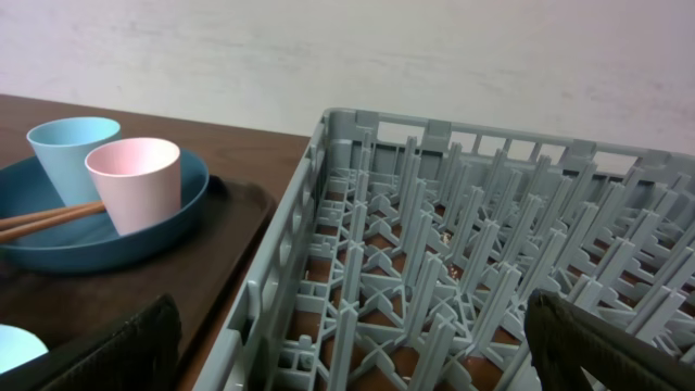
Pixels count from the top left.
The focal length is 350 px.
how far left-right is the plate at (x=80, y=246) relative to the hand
8.0 inches to the left.
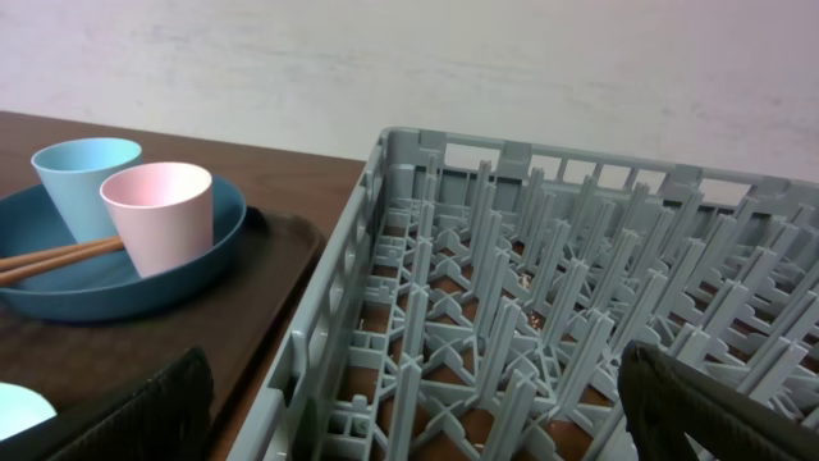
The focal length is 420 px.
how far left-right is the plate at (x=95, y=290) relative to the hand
8.0 inches to the left.
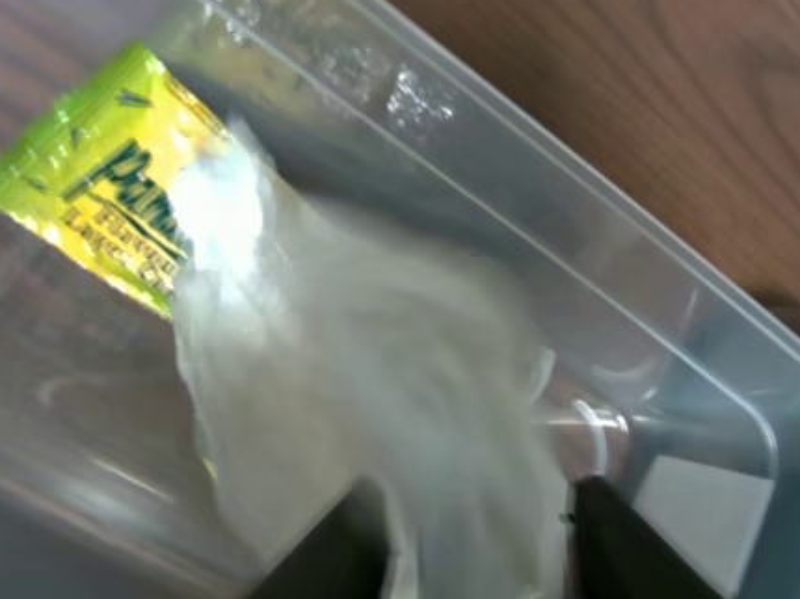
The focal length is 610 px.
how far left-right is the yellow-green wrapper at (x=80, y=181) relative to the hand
4.0 inches to the left.
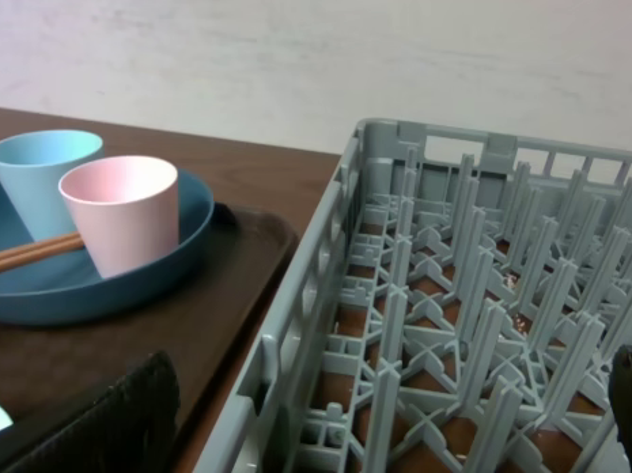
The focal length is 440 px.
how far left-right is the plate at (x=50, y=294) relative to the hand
8.1 inches to the left.
